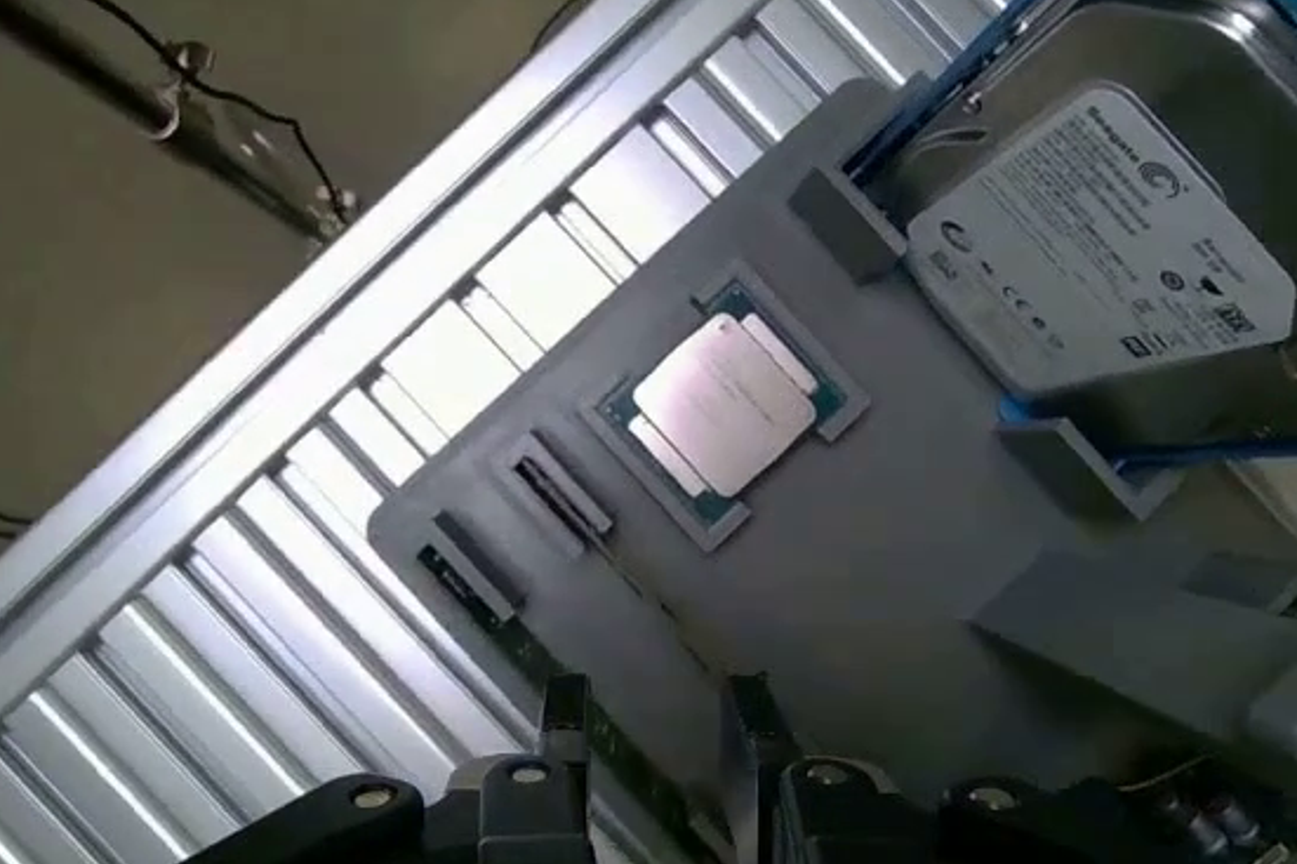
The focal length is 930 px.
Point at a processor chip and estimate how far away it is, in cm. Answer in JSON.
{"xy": [728, 403], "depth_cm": 26.3}
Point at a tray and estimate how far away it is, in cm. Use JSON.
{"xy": [895, 570], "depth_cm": 27.6}
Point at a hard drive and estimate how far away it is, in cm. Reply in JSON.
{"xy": [1105, 243], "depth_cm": 18.8}
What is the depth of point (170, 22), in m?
1.10
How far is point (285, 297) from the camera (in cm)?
28.5
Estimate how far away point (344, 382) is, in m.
0.29
